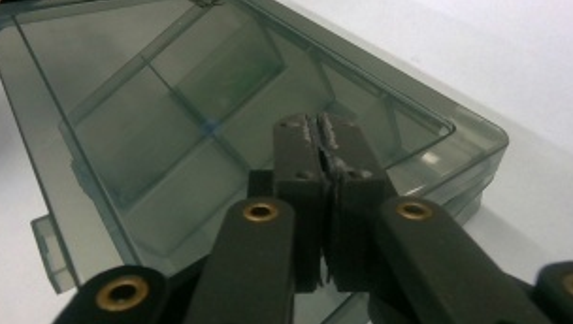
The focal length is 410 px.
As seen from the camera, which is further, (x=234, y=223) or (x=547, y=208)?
(x=547, y=208)

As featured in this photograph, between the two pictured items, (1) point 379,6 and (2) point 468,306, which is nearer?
(2) point 468,306

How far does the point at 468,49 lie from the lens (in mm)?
213

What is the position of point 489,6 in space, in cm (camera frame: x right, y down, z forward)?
(11.0, -8.5, 22.2)

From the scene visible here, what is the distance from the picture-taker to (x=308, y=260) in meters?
0.081

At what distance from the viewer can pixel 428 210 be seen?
73 mm

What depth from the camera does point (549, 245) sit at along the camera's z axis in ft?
0.521

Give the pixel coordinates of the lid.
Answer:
[166,110]

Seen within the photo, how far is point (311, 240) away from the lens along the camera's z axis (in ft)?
0.265

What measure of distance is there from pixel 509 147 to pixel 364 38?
0.105 metres

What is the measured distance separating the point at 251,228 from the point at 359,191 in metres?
0.023

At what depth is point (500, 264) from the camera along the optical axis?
16.1 centimetres

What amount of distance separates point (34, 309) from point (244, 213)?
0.218 metres

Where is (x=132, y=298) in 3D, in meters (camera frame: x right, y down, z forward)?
(-0.021, 0.019, 0.057)

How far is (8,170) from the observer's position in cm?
30.7

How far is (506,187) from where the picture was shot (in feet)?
0.574

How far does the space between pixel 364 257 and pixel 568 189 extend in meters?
0.130

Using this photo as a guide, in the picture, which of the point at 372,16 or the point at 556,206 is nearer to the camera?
the point at 556,206
